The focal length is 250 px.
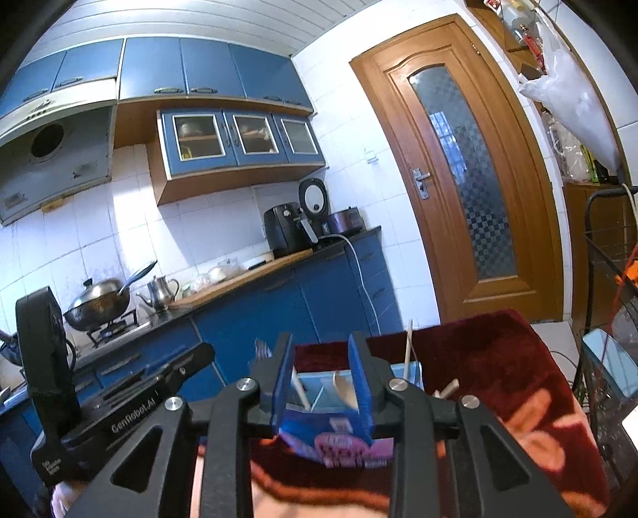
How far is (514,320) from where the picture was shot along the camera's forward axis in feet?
1.175

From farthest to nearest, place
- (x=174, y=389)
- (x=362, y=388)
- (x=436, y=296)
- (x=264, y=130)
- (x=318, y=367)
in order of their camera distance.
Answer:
(x=436, y=296), (x=264, y=130), (x=318, y=367), (x=174, y=389), (x=362, y=388)

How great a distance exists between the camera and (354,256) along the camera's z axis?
51.40 inches

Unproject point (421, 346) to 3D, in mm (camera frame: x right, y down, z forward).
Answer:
(202, 138, 445)

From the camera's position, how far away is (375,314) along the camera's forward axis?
1427 mm

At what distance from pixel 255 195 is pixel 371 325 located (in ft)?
3.590

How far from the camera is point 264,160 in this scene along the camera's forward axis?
121.3 centimetres

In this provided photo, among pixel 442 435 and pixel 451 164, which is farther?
pixel 451 164

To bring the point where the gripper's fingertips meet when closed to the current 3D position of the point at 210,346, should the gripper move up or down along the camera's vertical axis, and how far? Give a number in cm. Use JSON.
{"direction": "down", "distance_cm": 2.2}

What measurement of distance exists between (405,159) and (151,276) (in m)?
1.515

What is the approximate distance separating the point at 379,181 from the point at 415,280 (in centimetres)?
67.9

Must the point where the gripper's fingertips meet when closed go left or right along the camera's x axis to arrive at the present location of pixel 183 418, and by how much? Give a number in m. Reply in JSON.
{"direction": "left", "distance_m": 0.046}

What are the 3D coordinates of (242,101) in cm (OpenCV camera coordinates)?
(-42.9, -97.6, 105.3)

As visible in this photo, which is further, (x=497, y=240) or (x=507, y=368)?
(x=497, y=240)

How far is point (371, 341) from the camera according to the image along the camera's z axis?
0.538 meters

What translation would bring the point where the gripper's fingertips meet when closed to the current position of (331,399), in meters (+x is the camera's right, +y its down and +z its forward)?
(0.013, 0.122, 0.160)

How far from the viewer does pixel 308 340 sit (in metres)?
1.030

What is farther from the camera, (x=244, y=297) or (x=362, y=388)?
(x=244, y=297)

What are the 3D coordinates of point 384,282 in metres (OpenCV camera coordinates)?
(0.422, 0.038, 1.548)

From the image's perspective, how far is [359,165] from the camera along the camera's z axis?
57.84 inches

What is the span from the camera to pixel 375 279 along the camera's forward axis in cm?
147.4

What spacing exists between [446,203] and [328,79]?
1.183 metres

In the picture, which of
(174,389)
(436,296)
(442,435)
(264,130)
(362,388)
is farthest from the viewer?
(436,296)

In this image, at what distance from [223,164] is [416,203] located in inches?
42.32

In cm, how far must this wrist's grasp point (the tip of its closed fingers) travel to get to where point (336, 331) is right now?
106.4

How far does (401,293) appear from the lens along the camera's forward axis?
1.612 m

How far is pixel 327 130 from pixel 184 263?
127.4 cm
